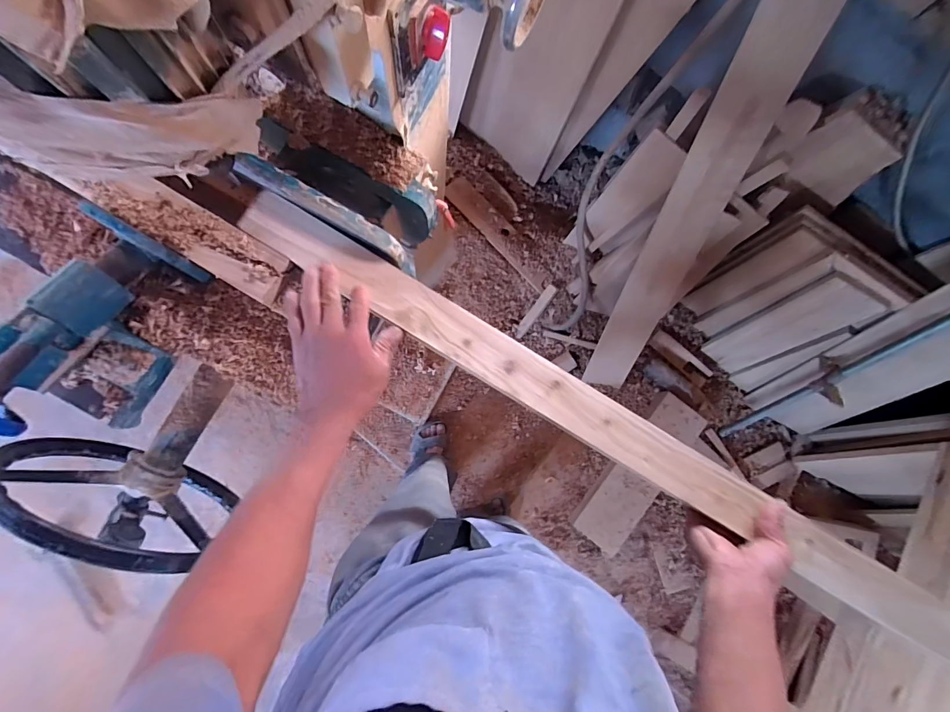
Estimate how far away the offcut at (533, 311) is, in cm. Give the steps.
Opposite edges: (554, 286), (516, 338)
Physical size ~ 20.7 cm
Apparent size = sqrt((554 - 516)**2 + (338 - 286)**2) = 64 px
Focal length ~ 410 px
Depth = focal length * physical size / apparent size = 410 * 20.7 / 64 = 132.6 cm
